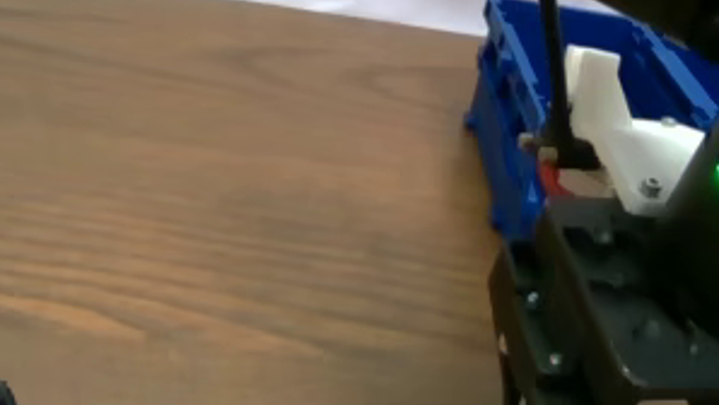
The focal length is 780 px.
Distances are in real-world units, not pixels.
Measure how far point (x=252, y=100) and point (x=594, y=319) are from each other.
33.5 cm
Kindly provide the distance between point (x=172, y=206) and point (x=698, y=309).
26.8 cm
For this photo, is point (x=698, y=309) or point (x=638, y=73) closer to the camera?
point (x=698, y=309)
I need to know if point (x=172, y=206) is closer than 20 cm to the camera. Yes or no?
no
